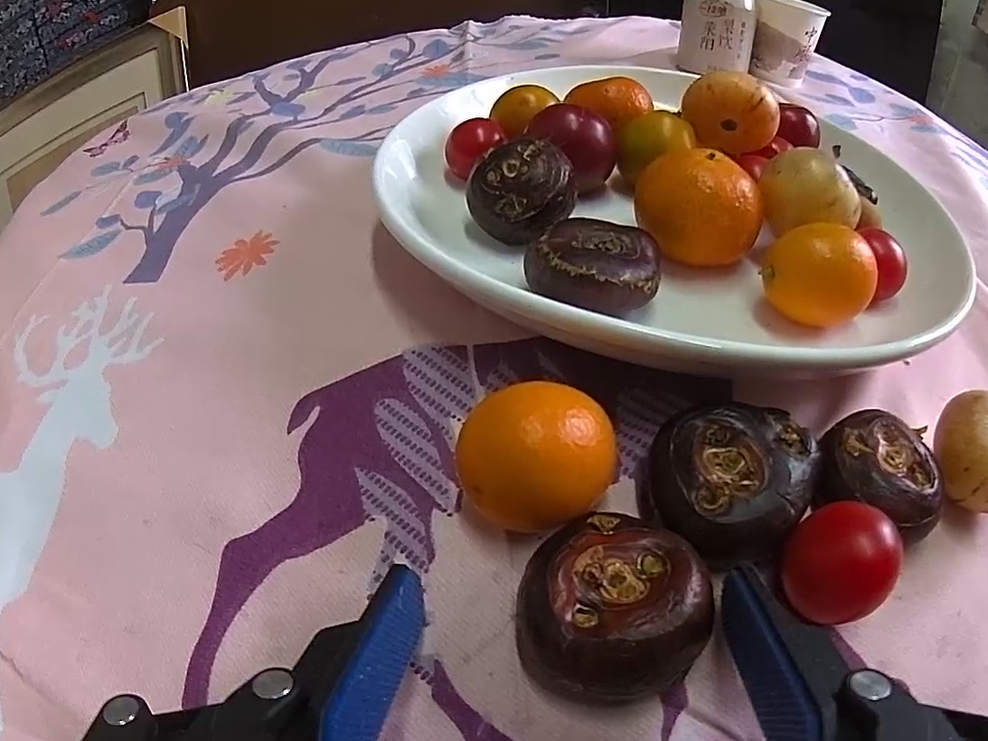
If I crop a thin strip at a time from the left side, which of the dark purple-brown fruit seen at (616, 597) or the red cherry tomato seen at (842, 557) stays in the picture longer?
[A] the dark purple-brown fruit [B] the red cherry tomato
[B] the red cherry tomato

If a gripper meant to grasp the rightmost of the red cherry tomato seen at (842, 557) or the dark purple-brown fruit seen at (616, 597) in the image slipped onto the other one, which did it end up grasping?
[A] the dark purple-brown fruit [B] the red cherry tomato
[A] the dark purple-brown fruit

